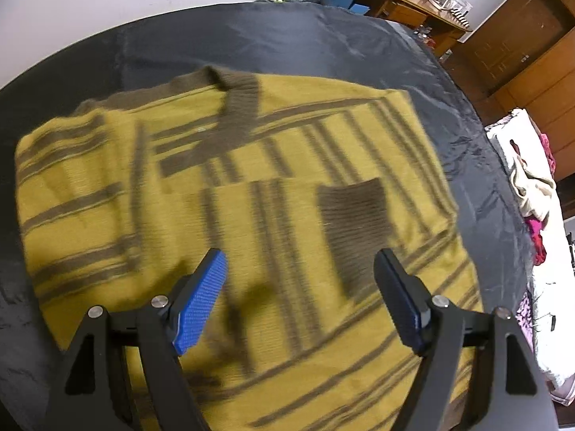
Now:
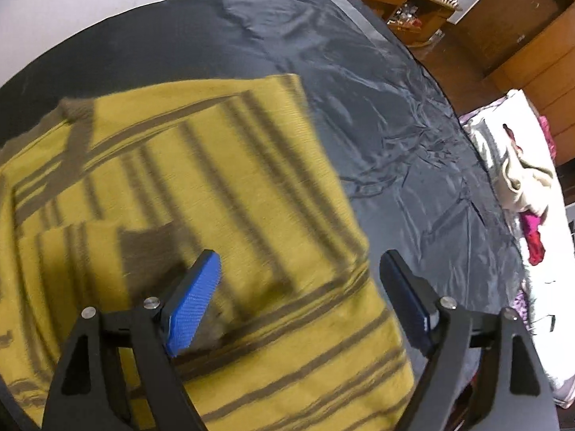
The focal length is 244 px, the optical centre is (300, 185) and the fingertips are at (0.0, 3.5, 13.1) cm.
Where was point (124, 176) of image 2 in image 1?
[308, 144]
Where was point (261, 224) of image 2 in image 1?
[407, 188]
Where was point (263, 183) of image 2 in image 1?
[405, 162]
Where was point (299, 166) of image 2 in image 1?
[424, 153]
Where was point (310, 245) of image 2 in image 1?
[432, 205]
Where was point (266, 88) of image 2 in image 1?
[394, 98]
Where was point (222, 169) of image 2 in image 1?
[379, 150]
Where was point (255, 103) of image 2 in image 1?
[392, 107]
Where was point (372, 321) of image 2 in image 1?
[461, 263]
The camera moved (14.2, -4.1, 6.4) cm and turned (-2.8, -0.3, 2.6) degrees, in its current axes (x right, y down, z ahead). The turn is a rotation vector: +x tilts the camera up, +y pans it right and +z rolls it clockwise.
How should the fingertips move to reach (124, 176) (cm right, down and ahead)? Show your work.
Match in image 1: (308, 144)
Lens distortion: too large to triangulate
Estimated depth: about 15.1 cm
Right of the camera: about -13.5 cm
Down from the camera: about -0.7 cm
Offset = (right, down, depth) - fingertips = (-13.5, -0.7, 15.1) - (0.0, 3.5, 13.1) = (-13.5, -4.2, 2.0) cm
Would the fingertips close on that exact spot? no
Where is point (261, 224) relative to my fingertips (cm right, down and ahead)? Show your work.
Match in image 1: (407, 188)
Lens distortion: too large to triangulate
Estimated depth: about 17.1 cm
Right of the camera = (x - centre x) * depth / focal length = (261 - 300) * 17.1 / 244 = -2.7 cm
Down from the camera = (y - centre y) * depth / focal length = (224 - 185) * 17.1 / 244 = 2.7 cm
Offset = (right, down, depth) - fingertips = (-2.7, 2.7, 17.1) - (0.0, 3.5, 13.1) = (-2.7, -0.8, 4.0) cm
Would the fingertips close on that exact spot? no
